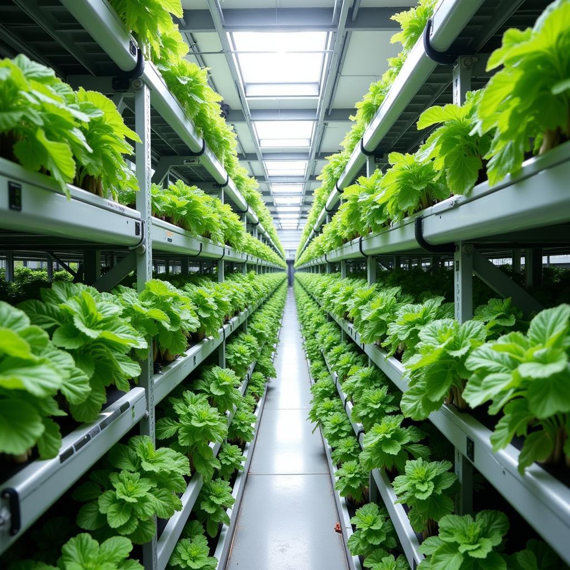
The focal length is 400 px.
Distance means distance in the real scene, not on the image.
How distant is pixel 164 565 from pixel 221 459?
144 cm

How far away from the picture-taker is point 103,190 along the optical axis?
157 cm

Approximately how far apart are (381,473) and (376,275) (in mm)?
1972

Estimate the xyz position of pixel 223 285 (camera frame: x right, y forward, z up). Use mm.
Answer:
(-595, 3916, -3)

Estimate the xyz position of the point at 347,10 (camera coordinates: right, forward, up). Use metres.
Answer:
(0.65, 4.24, 2.87)

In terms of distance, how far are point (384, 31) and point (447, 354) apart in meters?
4.90

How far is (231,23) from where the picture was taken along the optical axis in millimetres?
4684

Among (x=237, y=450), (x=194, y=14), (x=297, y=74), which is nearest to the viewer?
(x=237, y=450)

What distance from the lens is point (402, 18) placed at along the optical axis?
2.05 meters

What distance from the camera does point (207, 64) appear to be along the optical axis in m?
5.76

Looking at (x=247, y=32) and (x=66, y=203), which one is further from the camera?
(x=247, y=32)

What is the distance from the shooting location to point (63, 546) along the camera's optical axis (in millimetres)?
1175

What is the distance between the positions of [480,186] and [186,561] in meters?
2.33

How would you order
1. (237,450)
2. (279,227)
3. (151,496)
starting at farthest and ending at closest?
1. (279,227)
2. (237,450)
3. (151,496)

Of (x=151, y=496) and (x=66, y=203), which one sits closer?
(x=66, y=203)

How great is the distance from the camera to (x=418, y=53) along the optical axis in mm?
1857

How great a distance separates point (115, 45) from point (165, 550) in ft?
7.42

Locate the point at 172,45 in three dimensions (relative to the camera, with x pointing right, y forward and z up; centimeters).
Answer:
(-66, 240, 142)

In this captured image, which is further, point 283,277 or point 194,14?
point 283,277

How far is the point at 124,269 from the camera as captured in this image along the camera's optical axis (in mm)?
2064

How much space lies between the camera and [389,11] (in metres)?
4.57

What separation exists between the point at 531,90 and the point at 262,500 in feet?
12.1

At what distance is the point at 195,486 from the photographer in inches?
101
